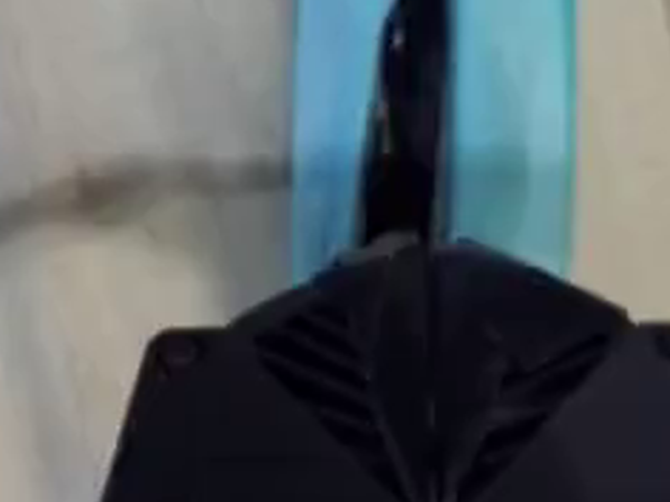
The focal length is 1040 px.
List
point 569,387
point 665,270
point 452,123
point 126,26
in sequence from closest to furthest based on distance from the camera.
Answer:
point 569,387 → point 452,123 → point 126,26 → point 665,270

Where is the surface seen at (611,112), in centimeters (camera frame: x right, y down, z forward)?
(9.8, -4.9, 35.9)

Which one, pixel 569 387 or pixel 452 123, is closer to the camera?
pixel 569 387

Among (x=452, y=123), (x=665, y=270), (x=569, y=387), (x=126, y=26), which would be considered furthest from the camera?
(x=665, y=270)

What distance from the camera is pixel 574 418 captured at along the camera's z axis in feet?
0.489

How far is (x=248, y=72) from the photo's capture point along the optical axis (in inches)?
13.56

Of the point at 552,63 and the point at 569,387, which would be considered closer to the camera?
the point at 569,387

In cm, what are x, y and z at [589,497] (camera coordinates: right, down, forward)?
(3.3, 3.2, 13.6)

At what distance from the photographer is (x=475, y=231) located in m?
0.273

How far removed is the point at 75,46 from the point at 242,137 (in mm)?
60

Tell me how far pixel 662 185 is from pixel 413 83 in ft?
0.444

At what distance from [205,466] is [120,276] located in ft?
0.692

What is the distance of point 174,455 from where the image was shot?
148mm

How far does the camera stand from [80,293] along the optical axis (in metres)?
0.349

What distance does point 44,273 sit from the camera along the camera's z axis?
13.64 inches

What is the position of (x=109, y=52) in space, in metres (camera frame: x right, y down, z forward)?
(-0.072, -0.064, 0.339)

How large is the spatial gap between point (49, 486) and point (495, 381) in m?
0.233

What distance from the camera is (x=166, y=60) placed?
34.1 cm

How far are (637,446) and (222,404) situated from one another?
60 millimetres

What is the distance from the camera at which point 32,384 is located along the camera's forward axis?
1.152 feet

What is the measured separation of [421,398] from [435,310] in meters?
0.019

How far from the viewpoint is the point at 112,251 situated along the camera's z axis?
0.348 metres
